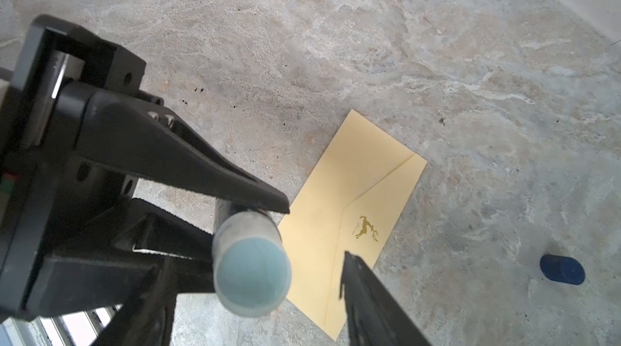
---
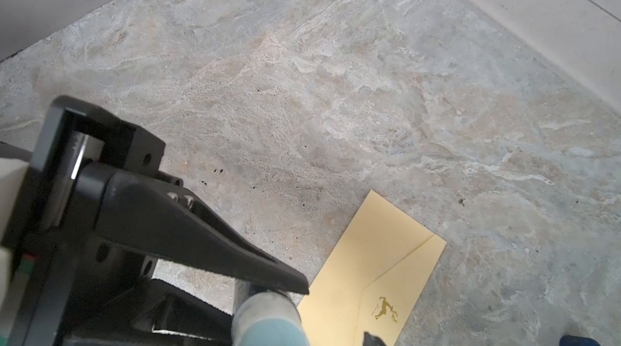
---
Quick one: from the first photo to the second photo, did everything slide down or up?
Down.
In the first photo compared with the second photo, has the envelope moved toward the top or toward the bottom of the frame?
Toward the top.
